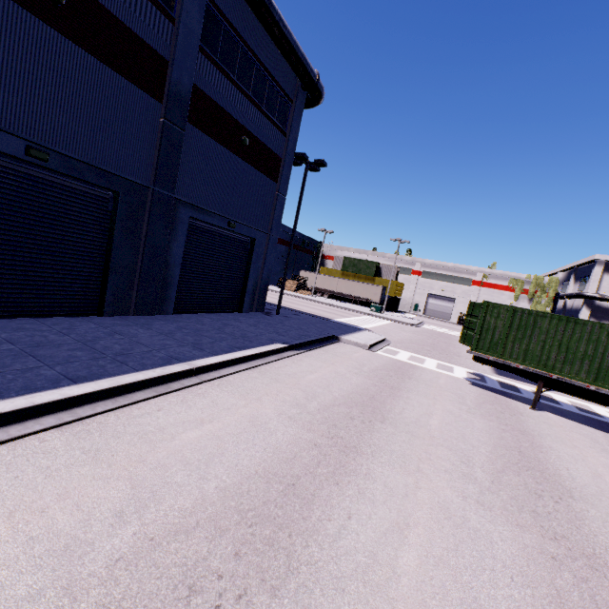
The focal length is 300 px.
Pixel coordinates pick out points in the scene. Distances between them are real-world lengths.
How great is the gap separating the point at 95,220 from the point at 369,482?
37.3 feet

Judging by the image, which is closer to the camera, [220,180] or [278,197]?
[220,180]

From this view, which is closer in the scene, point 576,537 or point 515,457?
point 576,537

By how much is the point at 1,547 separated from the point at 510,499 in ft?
23.5

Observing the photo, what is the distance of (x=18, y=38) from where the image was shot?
24.9 feet

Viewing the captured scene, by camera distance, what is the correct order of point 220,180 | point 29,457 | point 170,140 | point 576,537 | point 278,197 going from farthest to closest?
point 278,197, point 220,180, point 170,140, point 576,537, point 29,457

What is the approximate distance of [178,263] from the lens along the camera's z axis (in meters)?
13.3

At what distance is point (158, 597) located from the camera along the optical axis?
2.79 meters

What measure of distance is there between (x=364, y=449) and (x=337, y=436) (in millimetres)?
614

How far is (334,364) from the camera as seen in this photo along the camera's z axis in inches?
465

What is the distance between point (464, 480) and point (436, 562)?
241 cm

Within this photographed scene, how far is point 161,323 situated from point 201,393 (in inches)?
223

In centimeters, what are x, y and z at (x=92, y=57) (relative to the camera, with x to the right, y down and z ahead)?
(-625, -729, 899)

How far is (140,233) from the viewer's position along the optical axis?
11492 mm

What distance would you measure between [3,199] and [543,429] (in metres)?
17.0

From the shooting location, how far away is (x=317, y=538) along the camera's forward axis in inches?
149

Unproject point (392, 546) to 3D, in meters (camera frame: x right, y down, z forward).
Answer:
(1.13, 3.10, 3.89)

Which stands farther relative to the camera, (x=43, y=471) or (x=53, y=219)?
(x=53, y=219)

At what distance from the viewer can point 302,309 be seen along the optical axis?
28203 mm

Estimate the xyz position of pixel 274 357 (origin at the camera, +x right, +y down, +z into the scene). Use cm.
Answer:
(-107, 189, 1090)

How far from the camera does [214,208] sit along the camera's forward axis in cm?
1443

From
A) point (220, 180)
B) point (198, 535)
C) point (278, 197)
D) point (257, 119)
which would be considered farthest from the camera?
point (278, 197)

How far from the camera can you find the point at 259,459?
16.7ft
